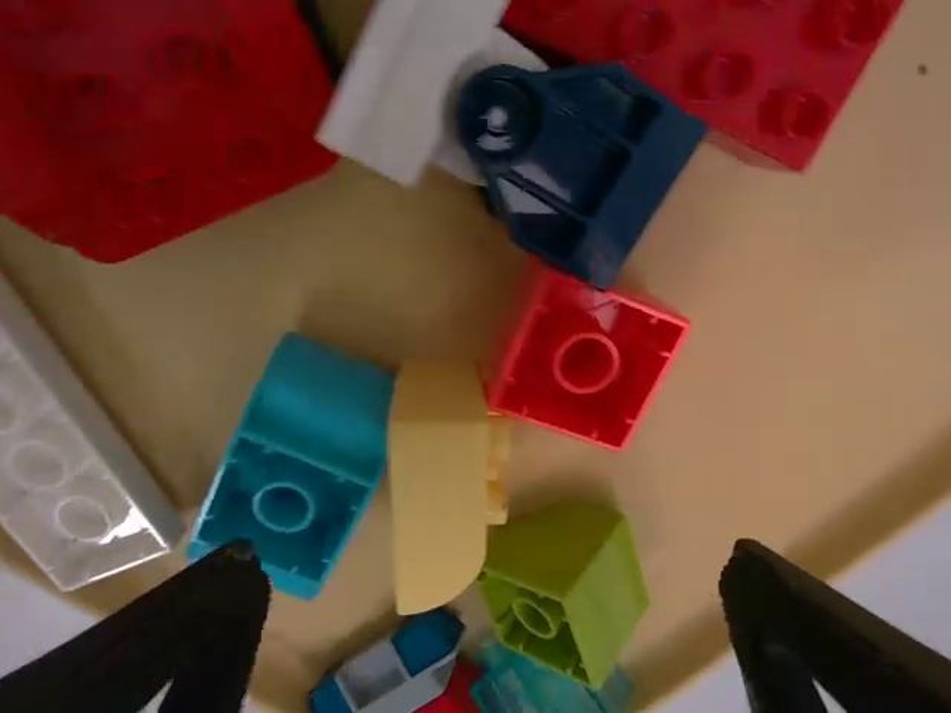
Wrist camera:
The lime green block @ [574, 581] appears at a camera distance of 136 millimetres.
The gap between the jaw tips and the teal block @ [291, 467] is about 58 millimetres.
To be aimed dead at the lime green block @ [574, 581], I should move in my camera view down.
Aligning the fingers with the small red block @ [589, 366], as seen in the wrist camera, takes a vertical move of 17 millimetres up.
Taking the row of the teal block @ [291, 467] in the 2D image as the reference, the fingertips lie below it.
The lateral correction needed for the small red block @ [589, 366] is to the right.
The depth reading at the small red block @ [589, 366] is 125 millimetres.
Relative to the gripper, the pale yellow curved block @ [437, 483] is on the left.
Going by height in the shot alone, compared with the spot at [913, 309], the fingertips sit lower.
